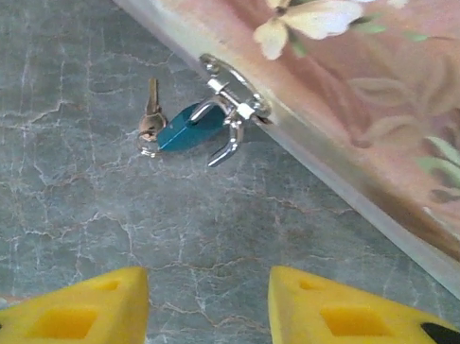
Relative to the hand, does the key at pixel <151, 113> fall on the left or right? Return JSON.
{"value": "left"}
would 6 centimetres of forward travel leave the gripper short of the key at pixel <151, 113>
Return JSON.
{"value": true}
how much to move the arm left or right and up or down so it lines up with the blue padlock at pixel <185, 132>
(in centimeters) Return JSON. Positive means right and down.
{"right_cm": -0.8, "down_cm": -1.5}
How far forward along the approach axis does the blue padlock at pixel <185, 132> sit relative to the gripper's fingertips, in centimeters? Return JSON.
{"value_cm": 6.0}
